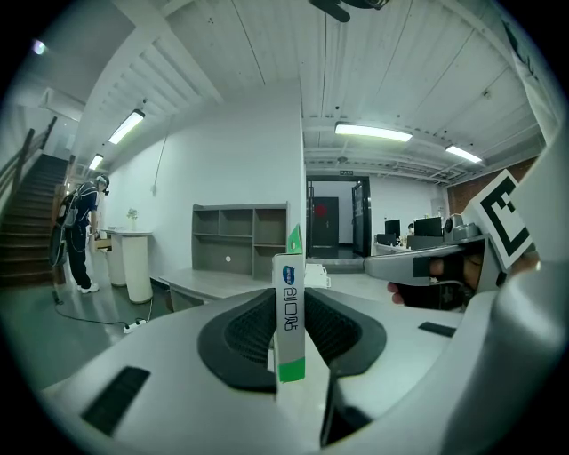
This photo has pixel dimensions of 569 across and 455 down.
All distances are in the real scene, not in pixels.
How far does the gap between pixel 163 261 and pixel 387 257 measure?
1954 millimetres

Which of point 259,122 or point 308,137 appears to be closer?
point 259,122

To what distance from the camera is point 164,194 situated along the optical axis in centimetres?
127.4

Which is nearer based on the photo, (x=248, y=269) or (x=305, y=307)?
(x=305, y=307)

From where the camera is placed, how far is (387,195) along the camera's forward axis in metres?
3.561

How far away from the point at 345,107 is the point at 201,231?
251.1 cm

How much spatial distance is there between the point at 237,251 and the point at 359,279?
2.969 m

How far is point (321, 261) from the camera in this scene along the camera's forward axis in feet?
11.931

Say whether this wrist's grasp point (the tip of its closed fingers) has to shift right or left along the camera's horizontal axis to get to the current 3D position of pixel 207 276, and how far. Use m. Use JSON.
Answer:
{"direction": "left", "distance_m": 0.629}

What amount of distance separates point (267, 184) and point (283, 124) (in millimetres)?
637

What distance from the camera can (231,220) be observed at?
1.143m

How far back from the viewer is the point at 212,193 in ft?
3.888

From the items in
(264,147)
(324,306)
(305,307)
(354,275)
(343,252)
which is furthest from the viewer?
(343,252)

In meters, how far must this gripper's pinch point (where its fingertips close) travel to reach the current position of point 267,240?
1.000

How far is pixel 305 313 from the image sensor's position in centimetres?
9.5

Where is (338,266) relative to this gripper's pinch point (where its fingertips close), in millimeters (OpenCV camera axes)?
(1474, 1123, 3409)

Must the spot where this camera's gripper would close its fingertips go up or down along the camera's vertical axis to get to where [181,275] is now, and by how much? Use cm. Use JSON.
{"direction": "down", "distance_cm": 36.1}

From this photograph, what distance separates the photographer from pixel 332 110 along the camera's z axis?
63.72 inches

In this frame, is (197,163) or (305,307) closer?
(305,307)

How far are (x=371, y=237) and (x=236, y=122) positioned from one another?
4.192 m

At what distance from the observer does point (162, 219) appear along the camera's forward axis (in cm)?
126.3

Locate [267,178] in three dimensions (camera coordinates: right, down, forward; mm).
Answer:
(-157, -400, 1121)

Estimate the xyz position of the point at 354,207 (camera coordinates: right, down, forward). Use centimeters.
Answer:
(231.4, -56.3, 419.4)

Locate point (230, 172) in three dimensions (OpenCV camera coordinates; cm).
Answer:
(-51.4, -48.6, 116.8)

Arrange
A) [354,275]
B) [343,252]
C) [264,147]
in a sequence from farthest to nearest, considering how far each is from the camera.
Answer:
[343,252] → [354,275] → [264,147]

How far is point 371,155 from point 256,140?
2747mm

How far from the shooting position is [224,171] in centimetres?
117.7
